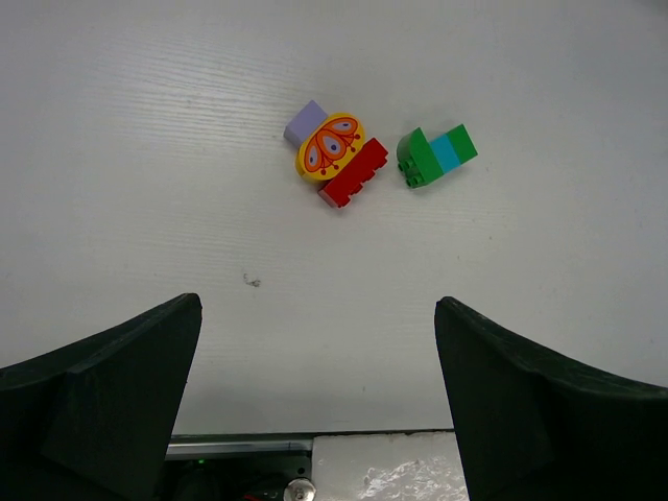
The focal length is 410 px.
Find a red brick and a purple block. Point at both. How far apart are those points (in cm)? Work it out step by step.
Red brick: at (355, 173), depth ≈ 34.2 cm
Purple block: at (307, 122), depth ≈ 33.2 cm
Gap across the image ≈ 5.6 cm
Depth gap = 34.2 − 33.2 = 1.0 cm
Total distance = √(gap across the image² + depth gap²) = √(5.6² + 1.0²) = 5.7 cm
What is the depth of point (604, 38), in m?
0.416
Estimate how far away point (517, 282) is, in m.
0.411
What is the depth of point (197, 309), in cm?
14.8
